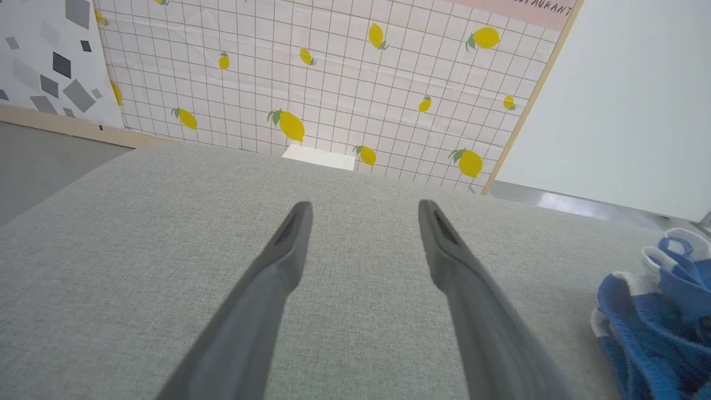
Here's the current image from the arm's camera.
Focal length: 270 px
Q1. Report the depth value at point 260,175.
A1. Somewhere near 339 millimetres.

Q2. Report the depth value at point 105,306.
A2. Somewhere near 174 millimetres.

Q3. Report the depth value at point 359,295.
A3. Somewhere near 211 millimetres.

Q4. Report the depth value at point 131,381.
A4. Somewhere near 143 millimetres.

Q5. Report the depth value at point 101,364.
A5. Somewhere near 147 millimetres.

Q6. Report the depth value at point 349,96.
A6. Somewhere near 808 millimetres.

